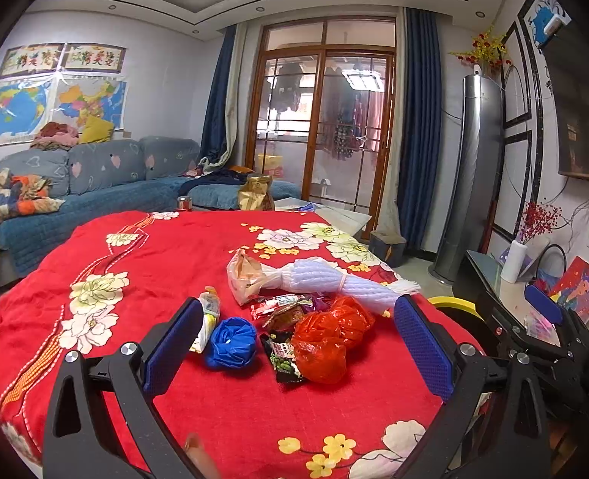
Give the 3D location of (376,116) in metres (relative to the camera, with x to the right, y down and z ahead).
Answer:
(0.872, -1.314, 2.139)

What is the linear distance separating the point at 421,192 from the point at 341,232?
1581 mm

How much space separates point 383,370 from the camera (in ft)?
0.744

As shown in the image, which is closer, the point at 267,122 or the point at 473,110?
the point at 473,110

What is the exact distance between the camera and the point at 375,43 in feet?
5.802

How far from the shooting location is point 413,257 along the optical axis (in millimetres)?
2076

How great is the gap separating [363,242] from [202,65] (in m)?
3.348

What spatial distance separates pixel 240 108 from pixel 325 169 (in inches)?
51.44

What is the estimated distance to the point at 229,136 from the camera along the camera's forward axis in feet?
8.109

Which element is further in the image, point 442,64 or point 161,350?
point 442,64

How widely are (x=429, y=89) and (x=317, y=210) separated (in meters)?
1.551

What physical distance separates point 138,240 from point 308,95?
8.414 feet

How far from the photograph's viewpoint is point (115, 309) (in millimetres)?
263

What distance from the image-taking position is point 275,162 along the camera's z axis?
108.38 inches

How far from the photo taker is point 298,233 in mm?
651

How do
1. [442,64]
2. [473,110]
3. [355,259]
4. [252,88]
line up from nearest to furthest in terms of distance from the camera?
1. [355,259]
2. [473,110]
3. [442,64]
4. [252,88]

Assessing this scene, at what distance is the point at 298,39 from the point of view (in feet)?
7.019

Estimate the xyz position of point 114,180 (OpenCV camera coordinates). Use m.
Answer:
(-1.859, -0.604, 1.828)

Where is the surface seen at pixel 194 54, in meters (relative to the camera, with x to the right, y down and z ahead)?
(-1.505, -2.774, 2.453)

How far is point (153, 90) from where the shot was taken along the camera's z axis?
2.173 meters

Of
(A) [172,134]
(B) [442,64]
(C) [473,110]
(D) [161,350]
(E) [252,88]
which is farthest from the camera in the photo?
(A) [172,134]

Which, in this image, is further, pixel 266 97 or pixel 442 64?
pixel 266 97

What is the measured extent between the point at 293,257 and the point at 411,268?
1714 millimetres
